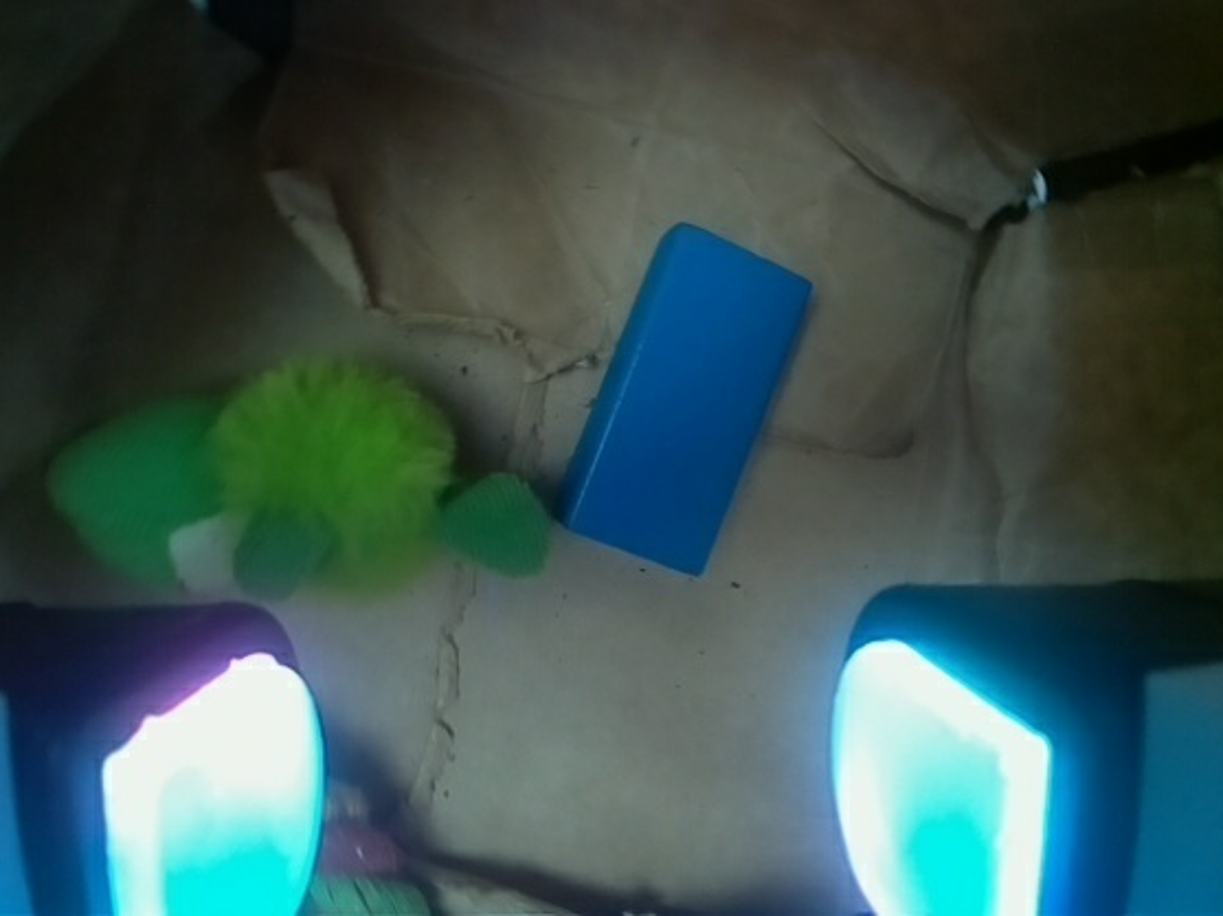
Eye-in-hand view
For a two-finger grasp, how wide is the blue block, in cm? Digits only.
3

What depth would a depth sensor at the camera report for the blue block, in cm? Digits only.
14

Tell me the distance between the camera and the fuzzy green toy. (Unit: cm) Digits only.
11

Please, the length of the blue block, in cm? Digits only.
6

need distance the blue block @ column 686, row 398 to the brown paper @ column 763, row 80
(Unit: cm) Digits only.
7

